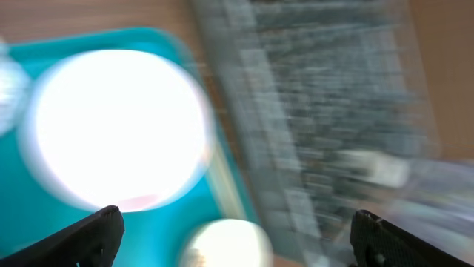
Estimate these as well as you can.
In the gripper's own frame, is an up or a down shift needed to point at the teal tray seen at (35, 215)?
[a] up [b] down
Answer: [b] down
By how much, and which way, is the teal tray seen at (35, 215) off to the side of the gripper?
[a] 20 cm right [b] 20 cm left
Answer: [b] 20 cm left
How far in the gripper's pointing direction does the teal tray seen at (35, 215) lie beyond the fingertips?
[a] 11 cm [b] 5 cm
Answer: [a] 11 cm
